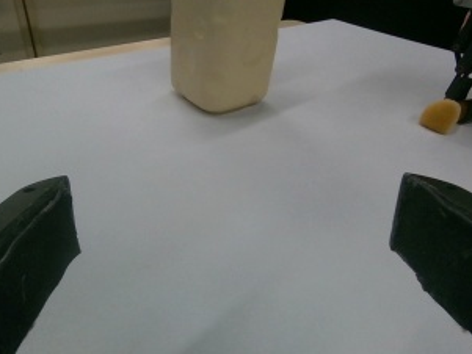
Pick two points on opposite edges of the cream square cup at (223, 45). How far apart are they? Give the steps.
Actual size: about 9.7 cm
Opposite edges: (171, 45), (276, 45)
Size in pixels = 276 - 171 = 105 px
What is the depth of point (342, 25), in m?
0.651
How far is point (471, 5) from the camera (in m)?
0.313
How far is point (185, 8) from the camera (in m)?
0.288
